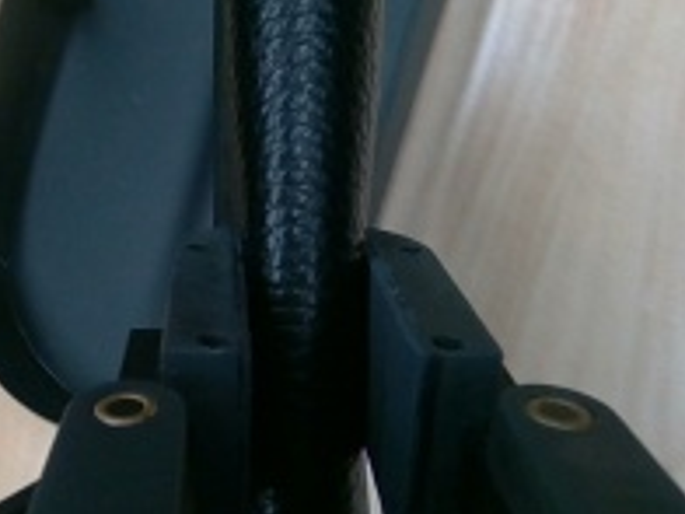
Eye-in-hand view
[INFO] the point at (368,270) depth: 9.9 centimetres.
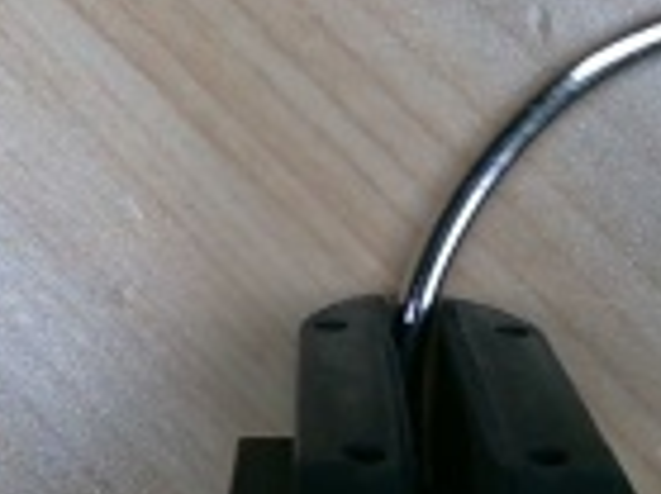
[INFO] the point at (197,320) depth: 10.6 centimetres.
